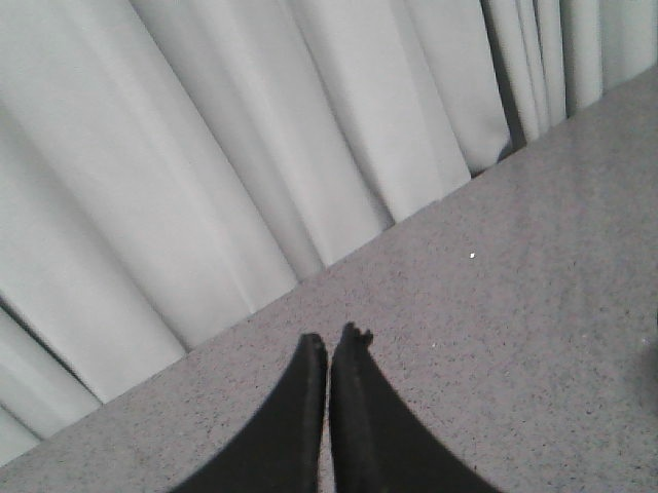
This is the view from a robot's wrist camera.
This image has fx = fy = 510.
Need the farther of the point at <438, 135> and the point at <119, 24> from the camera. The point at <438, 135>
Need the farther of the point at <640, 17> and the point at <211, 394> from the camera. The point at <640, 17>
Depth of the point at <33, 87> from the viewer? Around 46.6 cm
Give me the depth of the point at <199, 146>. Around 51.4 cm
Given 100 cm, is the point at <434, 338> nearer the camera than that? Yes
What's the 3D distance the point at <211, 394> to the point at <438, 135>? Around 41.2 cm
Work out how far the point at <199, 146> is from the point at <434, 338>. Around 30.5 cm
If you measured straight from the point at <33, 87> to the point at <640, 17> with a ruler, what would you get? Around 80.7 cm
